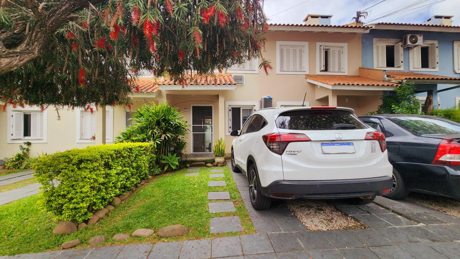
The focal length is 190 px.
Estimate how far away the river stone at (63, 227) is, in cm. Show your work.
Edges: (53, 229), (77, 228)
Real size ≈ 33.0 cm
Size in pixels = √((77 − 53)² + (229 − 228)²) = 24 px
Distance = focal length × real size ÷ size in pixels = 190 × 33.0 ÷ 24 = 261.2 cm
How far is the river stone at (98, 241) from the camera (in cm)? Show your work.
Edges: (89, 244), (105, 237)
Real size ≈ 21.9 cm
Size in pixels = √((105 − 89)² + (244 − 237)²) = 17 px
Distance = focal length × real size ÷ size in pixels = 190 × 21.9 ÷ 17 = 244.8 cm
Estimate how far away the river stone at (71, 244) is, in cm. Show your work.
Edges: (61, 246), (80, 241)
Real size ≈ 23.9 cm
Size in pixels = √((80 − 61)² + (246 − 241)²) = 20 px
Distance = focal length × real size ÷ size in pixels = 190 × 23.9 ÷ 20 = 227.1 cm
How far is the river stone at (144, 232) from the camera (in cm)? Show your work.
Edges: (132, 233), (154, 232)
Real size ≈ 28.2 cm
Size in pixels = √((154 − 132)² + (233 − 232)²) = 22 px
Distance = focal length × real size ÷ size in pixels = 190 × 28.2 ÷ 22 = 243.5 cm
